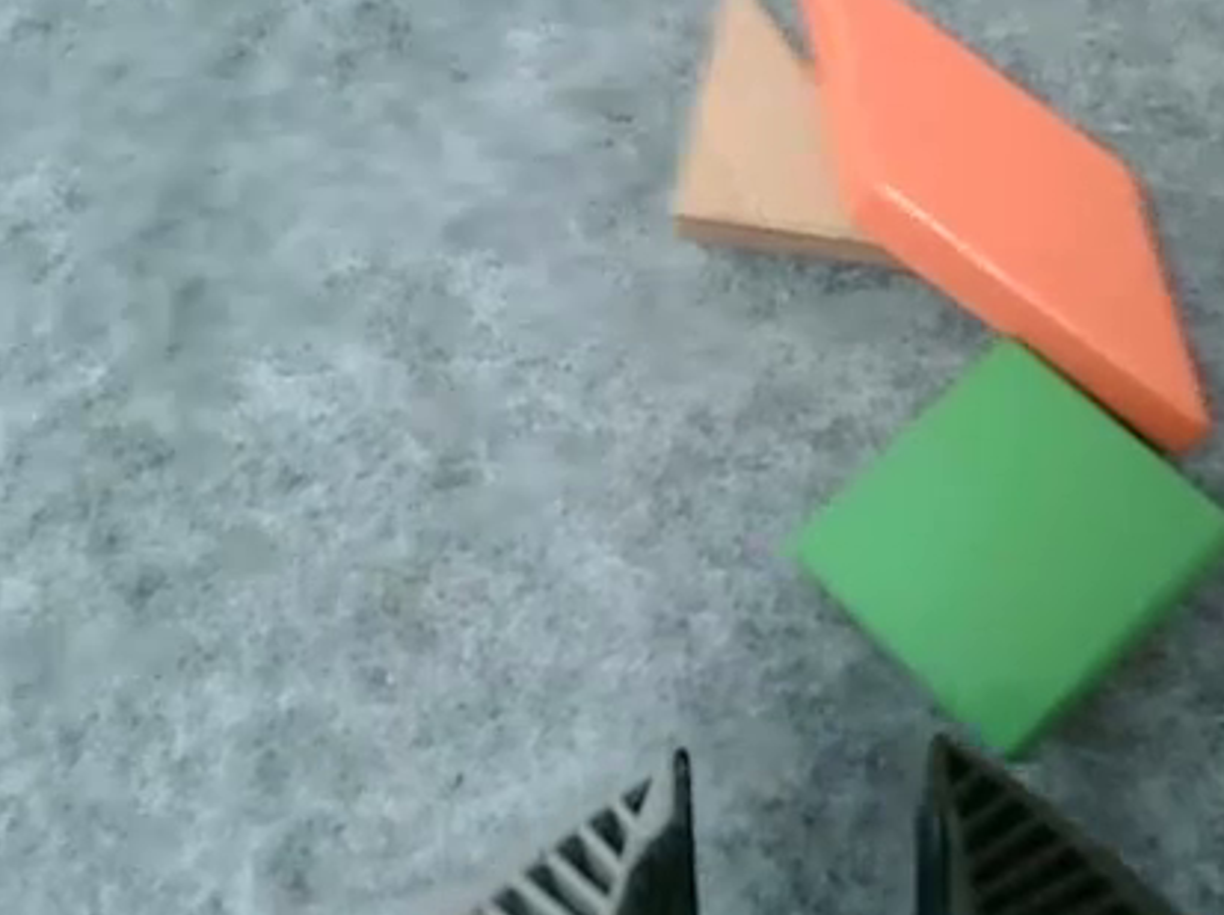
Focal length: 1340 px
Please work out how wide the green square is. (Unit: m) No need to be exact. Tell me briefly.
I'd estimate 0.03m.
